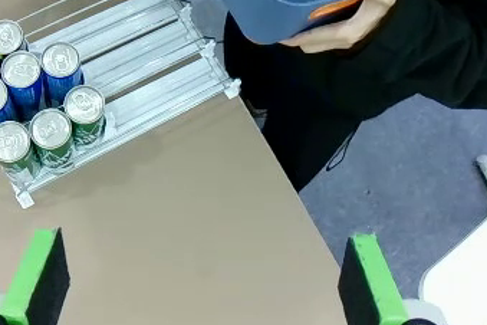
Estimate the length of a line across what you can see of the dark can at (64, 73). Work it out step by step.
True size ≈ 4.7 cm
Endpoints: (45, 76), (80, 71)
Apparent size = √((80 − 45)² + (76 − 71)²) = 35 px
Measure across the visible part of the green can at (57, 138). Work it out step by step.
True size ≈ 5.0 cm
Endpoints: (32, 138), (72, 138)
Apparent size = 72 − 32 = 40 px
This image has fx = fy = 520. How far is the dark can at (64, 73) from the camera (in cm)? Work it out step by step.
Depth = focal length × true size ÷ apparent size = 520 × 4.7 ÷ 35 = 69.8 cm
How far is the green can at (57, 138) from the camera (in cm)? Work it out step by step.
Depth = focal length × true size ÷ apparent size = 520 × 5.0 ÷ 40 = 65.0 cm
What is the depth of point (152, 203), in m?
0.746
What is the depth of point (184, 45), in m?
0.843
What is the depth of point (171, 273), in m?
0.715
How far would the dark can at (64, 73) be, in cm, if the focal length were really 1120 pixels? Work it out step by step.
Depth = focal length × true size ÷ apparent size = 1120 × 4.7 ÷ 35 = 150.4 cm
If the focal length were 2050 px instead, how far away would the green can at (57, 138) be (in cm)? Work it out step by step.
Depth = focal length × true size ÷ apparent size = 2050 × 5.0 ÷ 40 = 256.2 cm
